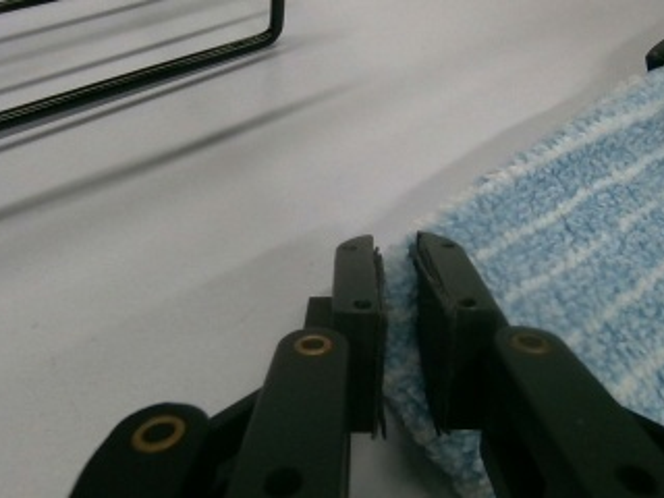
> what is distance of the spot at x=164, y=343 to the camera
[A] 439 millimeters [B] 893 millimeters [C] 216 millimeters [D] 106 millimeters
D
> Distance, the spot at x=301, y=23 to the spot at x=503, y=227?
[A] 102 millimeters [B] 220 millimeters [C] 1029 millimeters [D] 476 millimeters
A
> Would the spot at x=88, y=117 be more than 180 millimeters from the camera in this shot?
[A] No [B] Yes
A
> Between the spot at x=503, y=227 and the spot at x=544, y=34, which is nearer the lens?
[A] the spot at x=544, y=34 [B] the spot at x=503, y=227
B
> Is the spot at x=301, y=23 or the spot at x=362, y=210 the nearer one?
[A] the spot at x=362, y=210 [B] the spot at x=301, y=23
A
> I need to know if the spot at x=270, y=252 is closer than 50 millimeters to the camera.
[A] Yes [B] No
B
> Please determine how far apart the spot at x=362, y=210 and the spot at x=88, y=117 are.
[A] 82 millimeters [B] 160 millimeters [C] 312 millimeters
A
